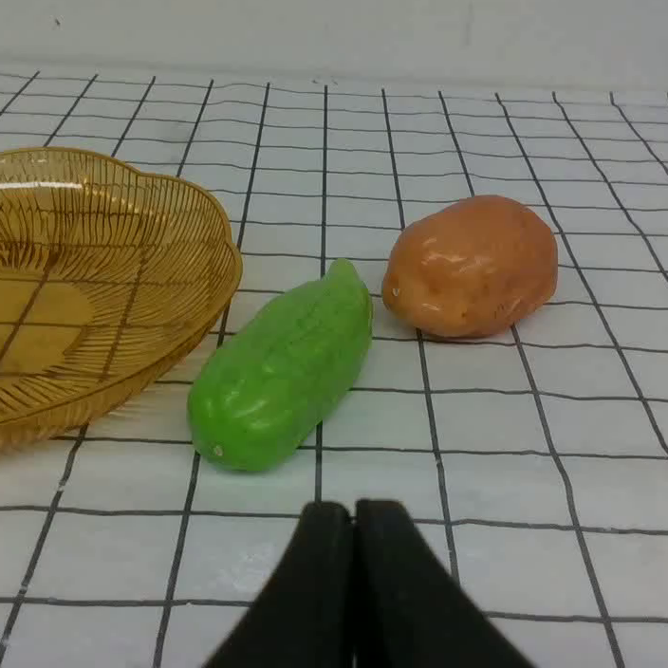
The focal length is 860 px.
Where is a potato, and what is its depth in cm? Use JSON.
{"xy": [470, 280], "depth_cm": 38.0}
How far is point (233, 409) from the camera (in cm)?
31.0
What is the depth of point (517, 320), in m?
0.416
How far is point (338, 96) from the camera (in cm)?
70.8
